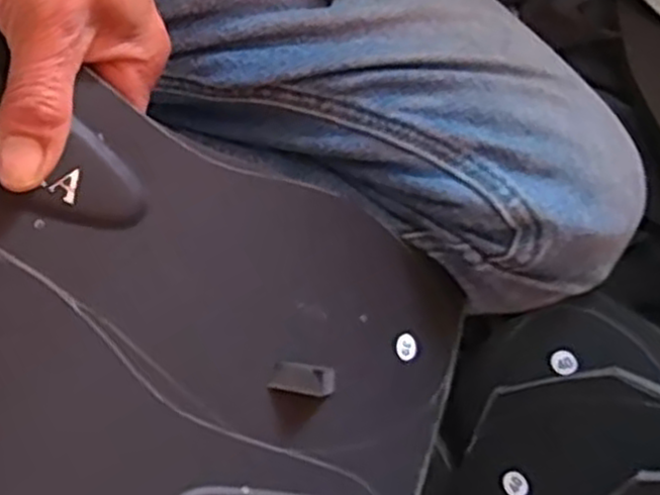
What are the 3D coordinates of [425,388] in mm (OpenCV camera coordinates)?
(37, 57, 348)

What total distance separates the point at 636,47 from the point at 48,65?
356 millimetres

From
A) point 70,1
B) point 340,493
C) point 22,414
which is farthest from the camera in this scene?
point 340,493

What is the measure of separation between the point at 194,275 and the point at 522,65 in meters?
0.169

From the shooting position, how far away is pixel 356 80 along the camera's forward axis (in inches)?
12.96

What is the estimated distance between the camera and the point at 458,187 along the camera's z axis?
0.330 m

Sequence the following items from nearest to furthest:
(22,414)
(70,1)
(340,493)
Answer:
(70,1)
(22,414)
(340,493)

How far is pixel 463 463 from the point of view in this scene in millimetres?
383

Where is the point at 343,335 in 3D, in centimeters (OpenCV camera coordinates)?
(0.3, 3.4, 32.2)

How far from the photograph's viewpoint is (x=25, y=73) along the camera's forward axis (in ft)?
0.750

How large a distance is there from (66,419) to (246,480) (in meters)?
0.073

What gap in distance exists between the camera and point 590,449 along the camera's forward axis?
34.9 cm

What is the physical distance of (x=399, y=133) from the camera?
13.00 inches

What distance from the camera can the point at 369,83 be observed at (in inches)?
12.98

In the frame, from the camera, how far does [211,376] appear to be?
290 millimetres

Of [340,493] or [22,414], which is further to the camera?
[340,493]

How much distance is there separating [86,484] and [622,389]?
21.4 centimetres

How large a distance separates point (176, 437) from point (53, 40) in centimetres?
14.7

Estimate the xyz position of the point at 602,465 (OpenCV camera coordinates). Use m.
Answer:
(0.105, 0.084, 0.345)

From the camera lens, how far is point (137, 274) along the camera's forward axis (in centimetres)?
27.2

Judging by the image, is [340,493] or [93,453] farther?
[340,493]

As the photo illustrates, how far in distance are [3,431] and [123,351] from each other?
1.86 inches

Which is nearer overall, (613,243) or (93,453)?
(93,453)
